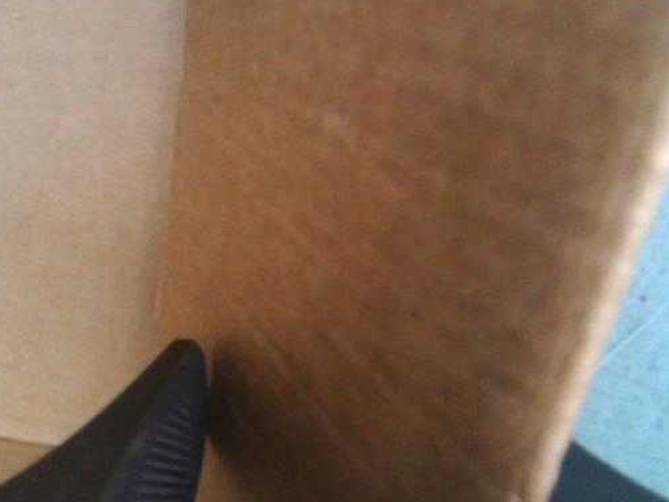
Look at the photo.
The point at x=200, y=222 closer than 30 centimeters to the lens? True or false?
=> true
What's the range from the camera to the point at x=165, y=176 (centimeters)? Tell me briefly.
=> Around 18.8 centimeters.
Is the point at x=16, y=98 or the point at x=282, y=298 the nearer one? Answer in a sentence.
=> Pretty sure it's the point at x=282, y=298.
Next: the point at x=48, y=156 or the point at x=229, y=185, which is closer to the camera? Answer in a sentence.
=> The point at x=229, y=185 sits closer.
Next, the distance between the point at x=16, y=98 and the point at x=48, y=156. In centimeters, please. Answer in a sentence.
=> I'd say 1.9 centimeters.
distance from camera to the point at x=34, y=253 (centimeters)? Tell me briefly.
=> 19.0 centimeters, roughly.
